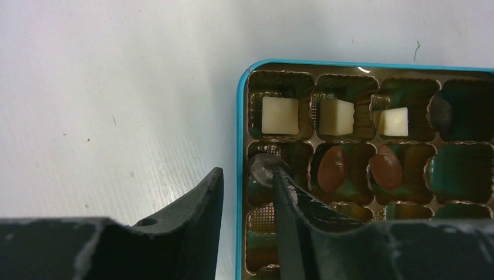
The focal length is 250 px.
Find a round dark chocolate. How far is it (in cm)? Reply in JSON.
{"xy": [386, 172], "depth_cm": 18.6}
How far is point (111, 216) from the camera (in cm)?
19.8
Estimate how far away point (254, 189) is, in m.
0.161
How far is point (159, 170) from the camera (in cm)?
20.0
